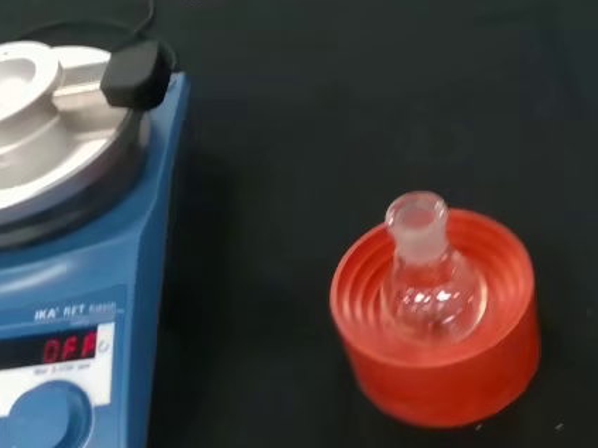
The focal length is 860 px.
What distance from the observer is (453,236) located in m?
0.425

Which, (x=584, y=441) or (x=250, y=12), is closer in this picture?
(x=584, y=441)

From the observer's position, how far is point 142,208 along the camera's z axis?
0.473 metres

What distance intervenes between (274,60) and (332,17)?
0.062 m

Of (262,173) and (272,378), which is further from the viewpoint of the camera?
(262,173)

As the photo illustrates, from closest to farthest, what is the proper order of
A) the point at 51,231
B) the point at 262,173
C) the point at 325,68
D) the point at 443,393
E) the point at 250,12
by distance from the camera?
the point at 443,393 → the point at 51,231 → the point at 262,173 → the point at 325,68 → the point at 250,12

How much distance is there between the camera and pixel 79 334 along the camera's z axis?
432mm

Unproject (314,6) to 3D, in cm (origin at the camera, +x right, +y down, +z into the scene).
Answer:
(1.2, -17.5, 68.5)

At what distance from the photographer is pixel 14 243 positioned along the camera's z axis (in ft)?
1.532

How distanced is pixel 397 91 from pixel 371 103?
0.070ft

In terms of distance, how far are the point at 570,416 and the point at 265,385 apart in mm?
150

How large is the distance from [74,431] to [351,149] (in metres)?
0.248

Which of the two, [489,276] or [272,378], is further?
[272,378]

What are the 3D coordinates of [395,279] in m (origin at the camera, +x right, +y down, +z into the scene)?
(0.044, 0.026, 0.397)

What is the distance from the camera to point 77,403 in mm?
411

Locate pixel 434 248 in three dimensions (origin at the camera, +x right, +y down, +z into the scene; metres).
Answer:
(0.059, 0.010, 0.372)

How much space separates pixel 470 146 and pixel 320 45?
6.68 inches

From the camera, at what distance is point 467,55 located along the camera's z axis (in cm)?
59.6

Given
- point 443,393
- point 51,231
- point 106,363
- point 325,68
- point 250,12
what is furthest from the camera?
point 250,12

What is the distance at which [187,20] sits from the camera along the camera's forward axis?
0.714 metres

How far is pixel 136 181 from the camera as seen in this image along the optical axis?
490mm

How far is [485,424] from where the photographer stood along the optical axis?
40.0 cm

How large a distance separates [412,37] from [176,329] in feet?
0.934
